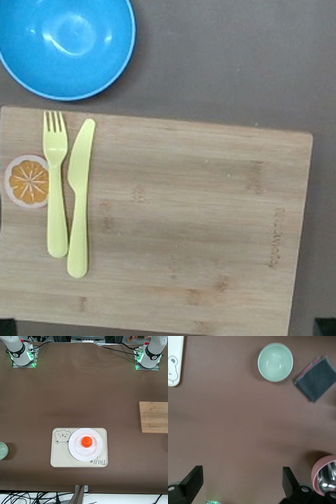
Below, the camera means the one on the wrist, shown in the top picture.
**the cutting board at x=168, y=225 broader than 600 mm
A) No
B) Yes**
A

